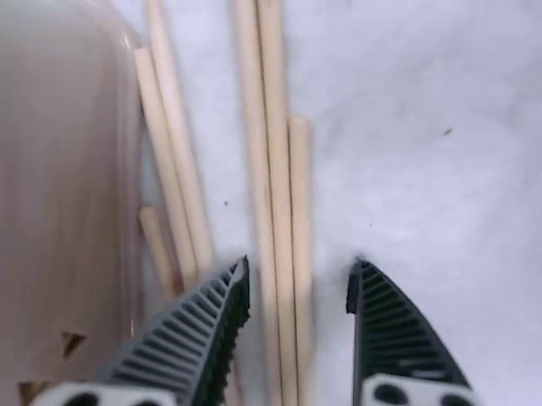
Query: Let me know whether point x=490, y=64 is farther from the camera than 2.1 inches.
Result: yes
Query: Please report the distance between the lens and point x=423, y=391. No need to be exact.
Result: roughly 3 inches
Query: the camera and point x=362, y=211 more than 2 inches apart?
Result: yes
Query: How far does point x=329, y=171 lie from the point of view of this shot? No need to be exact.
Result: roughly 5 inches
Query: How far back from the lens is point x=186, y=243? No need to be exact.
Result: roughly 5 inches
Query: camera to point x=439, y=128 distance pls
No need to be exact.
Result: roughly 5 inches
